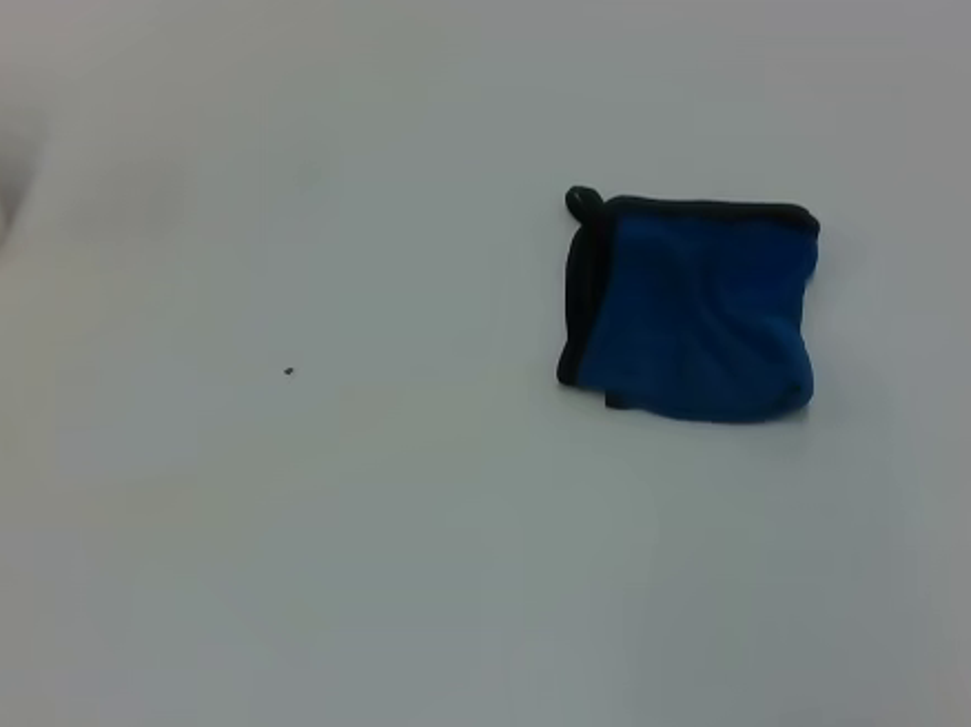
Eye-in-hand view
How far away does the blue rag sit from the point where this was shot? Give it in millimeters. Format: JSON
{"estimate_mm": 587}

Is the blue rag more than 200 mm in width? Format: JSON
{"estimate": false}

